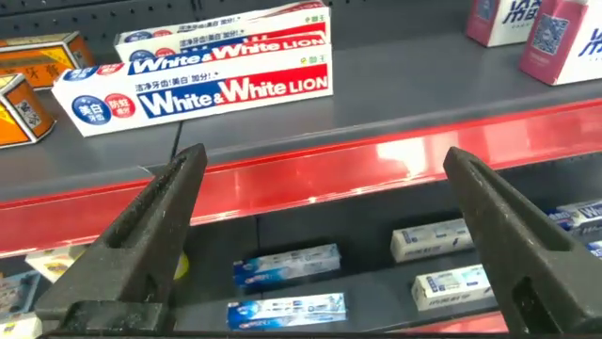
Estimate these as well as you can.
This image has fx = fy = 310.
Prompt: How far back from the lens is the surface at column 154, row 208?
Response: I'd estimate 94 mm.

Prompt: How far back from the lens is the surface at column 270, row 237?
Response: I'd estimate 678 mm.

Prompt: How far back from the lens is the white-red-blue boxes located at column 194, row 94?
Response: I'd estimate 244 mm.

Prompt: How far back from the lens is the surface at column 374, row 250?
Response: I'd estimate 639 mm.

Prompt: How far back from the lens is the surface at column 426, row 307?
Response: I'd estimate 530 mm.

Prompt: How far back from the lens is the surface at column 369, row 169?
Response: I'd estimate 226 mm.

